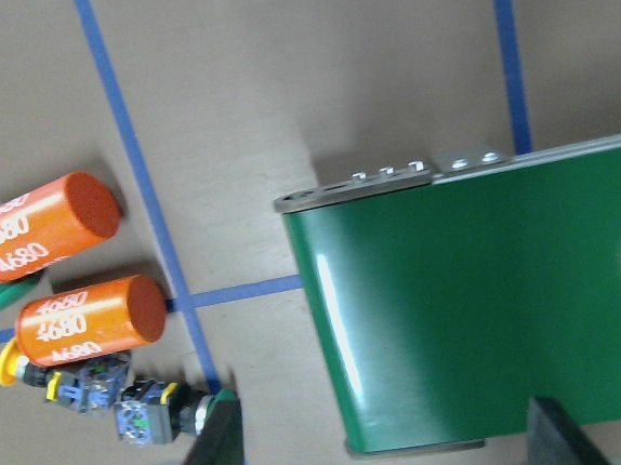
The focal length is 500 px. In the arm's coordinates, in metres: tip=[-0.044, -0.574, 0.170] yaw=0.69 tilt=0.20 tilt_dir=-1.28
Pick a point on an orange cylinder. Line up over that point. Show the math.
Orange cylinder: at (70, 214)
Where the gripper would land: (388, 283)
Error right in the image ≈ -0.185 m
Error up in the image ≈ 0.028 m
Image right, in the arm's axes = (cos(yaw), sin(yaw)) = (cos(0.69), sin(0.69)) = (0.771, 0.637)
Image up, in the arm's axes = (-sin(yaw), cos(yaw)) = (-0.637, 0.771)
Move = error right · image right + error up · image up = -0.185 · (0.771, 0.637) + 0.028 · (-0.637, 0.771) = (-0.160, -0.096) m
Target = tip + move = (-0.044, -0.574) + (-0.160, -0.096) = (-0.204, -0.670) m
Length of the move = √((-0.160)² + (-0.096)²) = 0.187 m
Already lined up (within 0.02 m)? 0.187 ≥ 0.02, so no
